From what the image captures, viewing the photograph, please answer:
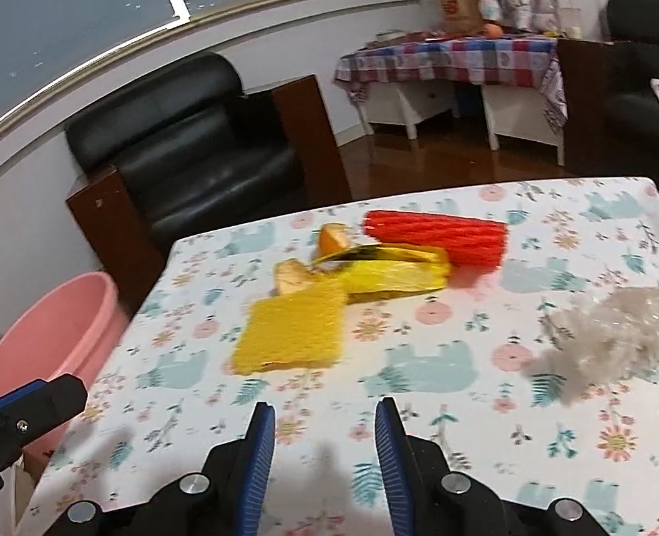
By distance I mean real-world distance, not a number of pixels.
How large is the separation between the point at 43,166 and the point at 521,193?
184.5cm

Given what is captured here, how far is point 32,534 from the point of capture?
0.509ft

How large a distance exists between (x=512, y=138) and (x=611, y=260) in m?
1.662

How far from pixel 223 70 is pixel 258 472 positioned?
1.772 meters

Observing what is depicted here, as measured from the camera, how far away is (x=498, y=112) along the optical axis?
147.8cm

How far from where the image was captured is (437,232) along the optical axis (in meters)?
0.231

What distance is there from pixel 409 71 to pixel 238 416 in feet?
6.095

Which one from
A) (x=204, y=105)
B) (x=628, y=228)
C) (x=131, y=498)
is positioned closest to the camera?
(x=131, y=498)

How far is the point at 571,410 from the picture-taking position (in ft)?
0.506

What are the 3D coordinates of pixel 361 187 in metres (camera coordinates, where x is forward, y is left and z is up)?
(1.639, -0.138, 0.350)

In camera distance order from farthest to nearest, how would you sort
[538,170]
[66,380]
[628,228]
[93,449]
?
[538,170] > [628,228] > [93,449] > [66,380]

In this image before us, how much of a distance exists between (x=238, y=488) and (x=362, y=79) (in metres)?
2.202

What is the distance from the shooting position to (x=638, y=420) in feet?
0.437

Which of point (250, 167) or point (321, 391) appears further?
point (250, 167)

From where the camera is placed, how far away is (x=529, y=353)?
0.628 feet

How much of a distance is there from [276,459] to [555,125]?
4.902 feet

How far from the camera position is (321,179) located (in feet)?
4.409

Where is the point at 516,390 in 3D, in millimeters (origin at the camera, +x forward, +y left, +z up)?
(176, -98, -61)

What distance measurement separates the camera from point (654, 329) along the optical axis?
0.136m

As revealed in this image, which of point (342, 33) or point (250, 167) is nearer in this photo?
point (250, 167)

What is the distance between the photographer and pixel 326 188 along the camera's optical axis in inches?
53.96

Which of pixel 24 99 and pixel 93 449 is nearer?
pixel 93 449

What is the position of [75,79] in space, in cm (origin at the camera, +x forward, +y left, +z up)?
(126.8, 108.7, 86.4)
